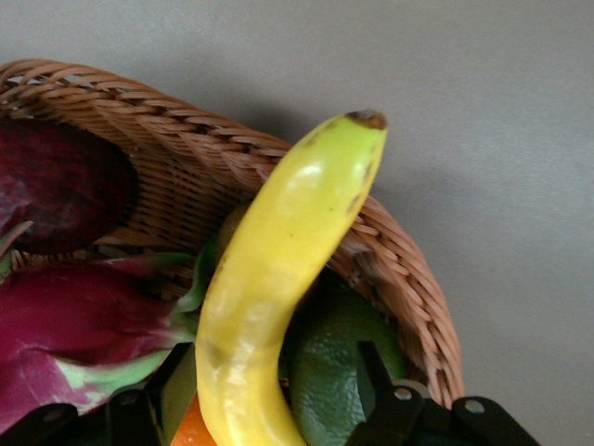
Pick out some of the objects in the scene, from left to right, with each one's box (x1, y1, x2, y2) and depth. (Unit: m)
brown wicker basket: [0, 59, 463, 406], 0.215 m
dark purple fruit: [0, 118, 131, 255], 0.186 m
pink dragon fruit: [0, 222, 204, 434], 0.175 m
yellow banana: [196, 111, 387, 446], 0.124 m

